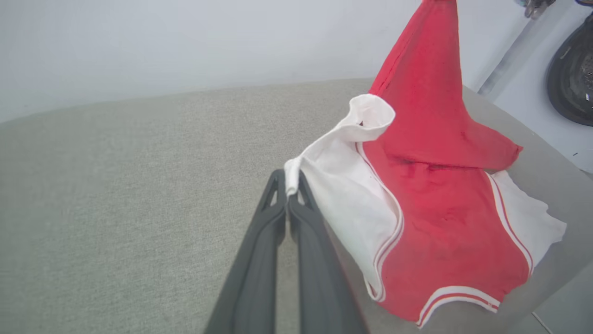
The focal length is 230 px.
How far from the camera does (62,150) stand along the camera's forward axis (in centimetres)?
30.9

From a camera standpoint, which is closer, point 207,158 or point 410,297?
point 410,297

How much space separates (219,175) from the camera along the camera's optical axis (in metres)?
0.299

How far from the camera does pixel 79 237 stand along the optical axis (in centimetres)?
23.0

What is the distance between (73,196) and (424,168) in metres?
0.472

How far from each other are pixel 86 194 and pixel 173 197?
10.5cm

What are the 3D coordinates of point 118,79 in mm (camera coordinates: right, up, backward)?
(-424, 188, -524)

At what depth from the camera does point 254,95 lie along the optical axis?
0.452 meters

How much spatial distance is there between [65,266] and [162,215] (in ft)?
0.325

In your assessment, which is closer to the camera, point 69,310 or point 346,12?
point 69,310

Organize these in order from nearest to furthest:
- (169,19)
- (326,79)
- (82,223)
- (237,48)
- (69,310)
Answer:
(69,310), (82,223), (169,19), (237,48), (326,79)

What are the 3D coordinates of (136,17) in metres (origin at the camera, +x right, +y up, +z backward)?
(-0.334, 0.294, -0.457)

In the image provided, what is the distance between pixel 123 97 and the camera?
1.827 feet

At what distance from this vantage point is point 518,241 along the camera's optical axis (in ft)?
0.924

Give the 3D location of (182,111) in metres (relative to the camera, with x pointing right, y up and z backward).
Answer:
(-0.201, 0.083, -0.396)

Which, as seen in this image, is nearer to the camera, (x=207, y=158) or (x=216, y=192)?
(x=216, y=192)

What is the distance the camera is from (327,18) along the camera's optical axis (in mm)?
599

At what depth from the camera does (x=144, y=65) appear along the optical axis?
0.525m

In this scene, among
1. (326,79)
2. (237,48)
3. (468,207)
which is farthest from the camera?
(326,79)

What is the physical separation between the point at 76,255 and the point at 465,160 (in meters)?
0.519

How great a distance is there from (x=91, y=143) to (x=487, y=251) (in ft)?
1.807

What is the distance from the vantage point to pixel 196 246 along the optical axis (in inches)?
9.39

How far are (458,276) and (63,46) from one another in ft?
2.570
